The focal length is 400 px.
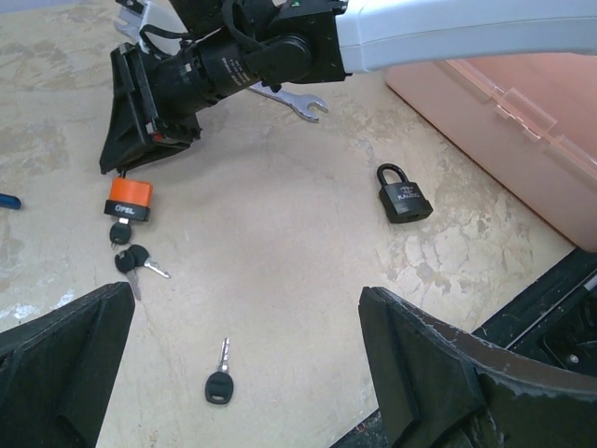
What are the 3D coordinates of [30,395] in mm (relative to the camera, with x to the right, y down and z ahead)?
(-57, 36, 79)

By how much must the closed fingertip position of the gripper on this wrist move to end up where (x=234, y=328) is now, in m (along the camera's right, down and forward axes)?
(-0.047, 0.082, 0.264)

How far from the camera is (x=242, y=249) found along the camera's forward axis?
18.00 inches

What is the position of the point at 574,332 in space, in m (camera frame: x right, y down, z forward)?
(0.335, 0.133, 0.512)

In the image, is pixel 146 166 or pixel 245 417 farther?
pixel 146 166

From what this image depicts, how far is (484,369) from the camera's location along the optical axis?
0.075 meters

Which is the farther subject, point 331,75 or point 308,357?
point 308,357

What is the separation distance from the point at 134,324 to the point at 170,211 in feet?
0.445

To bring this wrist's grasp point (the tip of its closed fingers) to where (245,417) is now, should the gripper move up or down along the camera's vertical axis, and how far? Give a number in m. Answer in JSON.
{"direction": "down", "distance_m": 0.157}

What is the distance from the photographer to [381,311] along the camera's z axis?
12.3 cm

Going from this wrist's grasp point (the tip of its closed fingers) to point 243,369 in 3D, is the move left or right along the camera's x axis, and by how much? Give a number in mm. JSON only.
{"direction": "left", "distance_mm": 35}

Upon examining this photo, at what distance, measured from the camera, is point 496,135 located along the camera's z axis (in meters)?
0.572

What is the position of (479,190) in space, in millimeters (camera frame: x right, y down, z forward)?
(263, -48, 607)

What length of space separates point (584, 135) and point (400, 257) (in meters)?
0.256

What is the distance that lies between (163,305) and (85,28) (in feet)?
1.459

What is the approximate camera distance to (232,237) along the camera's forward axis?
46.2 cm

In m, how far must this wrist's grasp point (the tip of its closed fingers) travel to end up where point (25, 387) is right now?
0.079

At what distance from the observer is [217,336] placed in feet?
1.317

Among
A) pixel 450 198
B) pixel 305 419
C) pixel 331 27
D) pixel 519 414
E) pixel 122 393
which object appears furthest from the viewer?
pixel 450 198

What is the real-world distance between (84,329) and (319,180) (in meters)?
0.451

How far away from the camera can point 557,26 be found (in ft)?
0.821

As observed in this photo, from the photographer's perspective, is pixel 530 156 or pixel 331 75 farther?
pixel 530 156

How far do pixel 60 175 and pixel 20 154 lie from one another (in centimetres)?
5.5

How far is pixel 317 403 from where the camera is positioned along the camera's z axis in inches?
15.63

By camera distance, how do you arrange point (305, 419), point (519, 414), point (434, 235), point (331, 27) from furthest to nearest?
point (434, 235)
point (305, 419)
point (331, 27)
point (519, 414)

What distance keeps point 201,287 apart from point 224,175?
0.502 feet

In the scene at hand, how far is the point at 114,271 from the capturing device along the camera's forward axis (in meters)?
0.405
